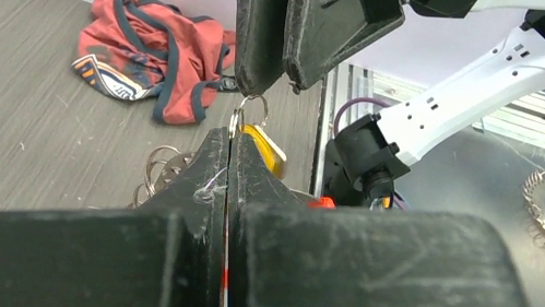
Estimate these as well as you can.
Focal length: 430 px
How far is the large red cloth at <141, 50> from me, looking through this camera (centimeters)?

68.6 cm

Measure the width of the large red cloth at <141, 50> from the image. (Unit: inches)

9.1 in

